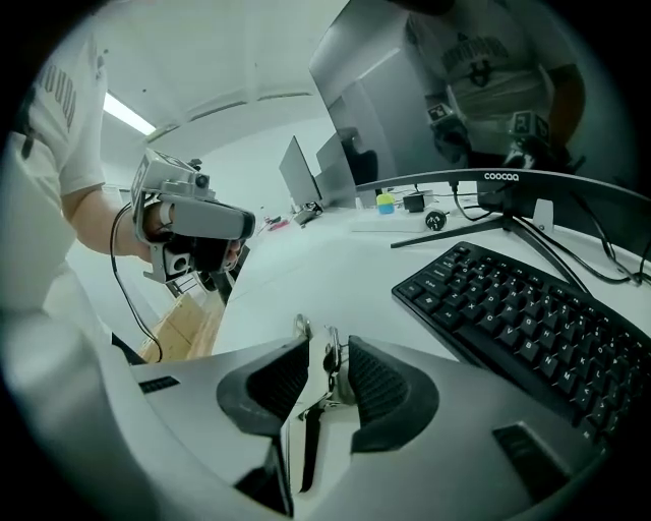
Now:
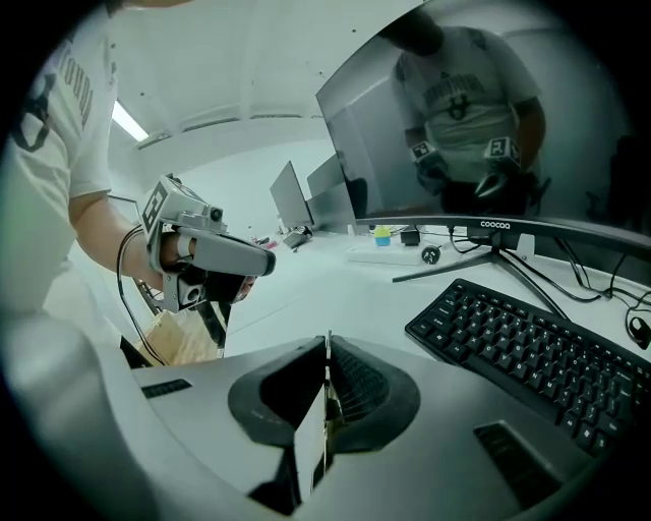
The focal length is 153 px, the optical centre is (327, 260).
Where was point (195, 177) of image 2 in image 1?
[207, 165]
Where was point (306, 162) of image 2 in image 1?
[317, 139]
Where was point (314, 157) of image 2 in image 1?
[325, 133]
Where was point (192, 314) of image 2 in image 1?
[212, 294]
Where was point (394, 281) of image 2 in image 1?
[392, 247]
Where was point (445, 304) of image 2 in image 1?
[441, 266]
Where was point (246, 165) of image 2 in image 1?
[257, 147]
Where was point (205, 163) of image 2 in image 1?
[216, 149]
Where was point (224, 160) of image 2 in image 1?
[234, 144]
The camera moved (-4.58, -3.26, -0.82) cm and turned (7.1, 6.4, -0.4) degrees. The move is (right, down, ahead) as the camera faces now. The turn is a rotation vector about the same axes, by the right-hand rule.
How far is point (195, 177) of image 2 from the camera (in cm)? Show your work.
Same point in image 1: (207, 165)
Lens distortion: too large to triangulate
Depth by eye ≈ 227.2 cm
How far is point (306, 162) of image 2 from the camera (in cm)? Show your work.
Same point in image 1: (317, 139)
Lens distortion: too large to triangulate
Depth by eye ≈ 316.8 cm
